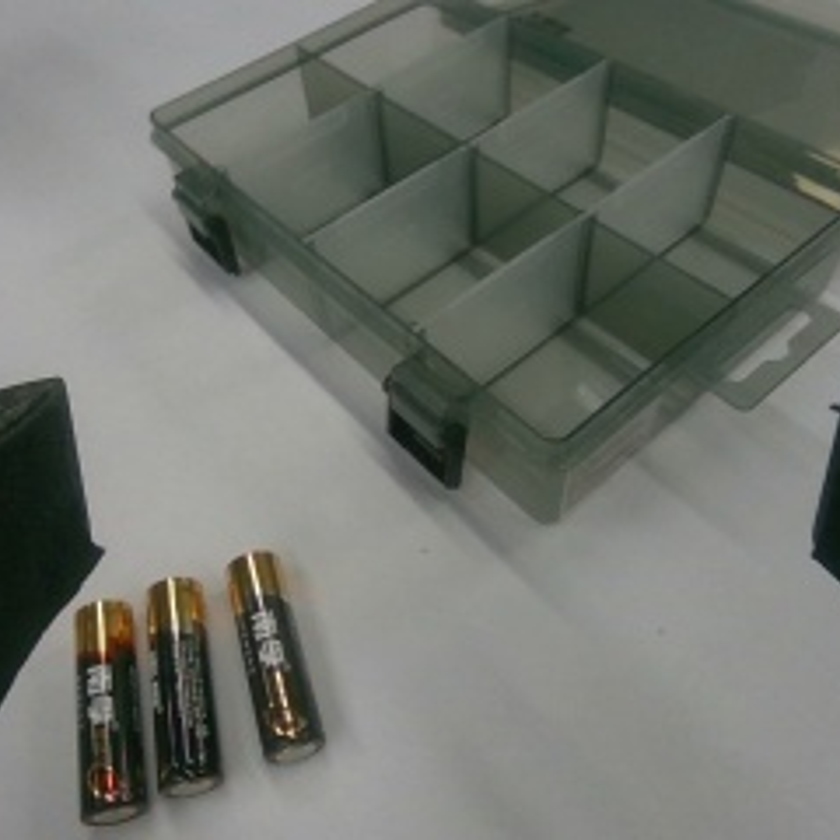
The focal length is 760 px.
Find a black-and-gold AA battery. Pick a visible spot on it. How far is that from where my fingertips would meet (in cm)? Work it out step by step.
Where the fingertips would meet: pixel (454, 464), depth ~ 11.2 cm
Black-and-gold AA battery: pixel (288, 726), depth ~ 16.9 cm
Forward = object depth - fingertip depth = 16.9 - 11.2 = 5.7 cm
Right of the fingertips ~ -3.2 cm
Down from the fingertips ~ 6.2 cm
Distance = sqrt(forward**2 + right**2 + down**2) = sqrt(5.7**2 + (-3.2)**2 + 6.2**2) = 9.0 cm
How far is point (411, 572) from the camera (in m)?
0.20
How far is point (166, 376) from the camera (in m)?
0.25
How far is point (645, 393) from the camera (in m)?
0.18
